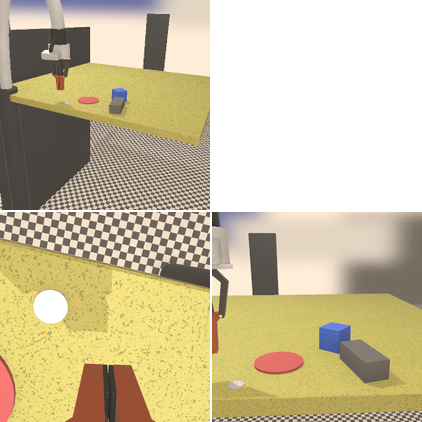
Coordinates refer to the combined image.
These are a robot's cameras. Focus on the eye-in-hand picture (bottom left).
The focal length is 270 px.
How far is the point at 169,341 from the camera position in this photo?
0.185 metres

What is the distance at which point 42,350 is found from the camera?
0.185 m

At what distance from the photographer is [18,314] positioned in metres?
0.179

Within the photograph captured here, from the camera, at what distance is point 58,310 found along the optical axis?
0.580ft

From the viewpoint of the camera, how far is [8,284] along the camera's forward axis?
0.571 ft

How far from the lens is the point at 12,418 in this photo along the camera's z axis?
19.7cm

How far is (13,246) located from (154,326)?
104mm

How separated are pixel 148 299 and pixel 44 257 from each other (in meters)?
0.072

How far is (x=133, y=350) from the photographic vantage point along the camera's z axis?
18.6 cm

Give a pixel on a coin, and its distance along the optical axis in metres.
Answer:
(50, 306), 0.176 metres

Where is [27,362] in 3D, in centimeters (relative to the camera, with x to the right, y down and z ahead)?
(-5.3, 3.1, 18.7)

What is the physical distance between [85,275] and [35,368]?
2.87 inches

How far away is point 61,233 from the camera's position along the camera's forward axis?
3.230 feet

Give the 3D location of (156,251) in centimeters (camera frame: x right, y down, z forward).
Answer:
(18.7, -23.8, 100.7)

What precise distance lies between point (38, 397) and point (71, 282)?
0.279 ft
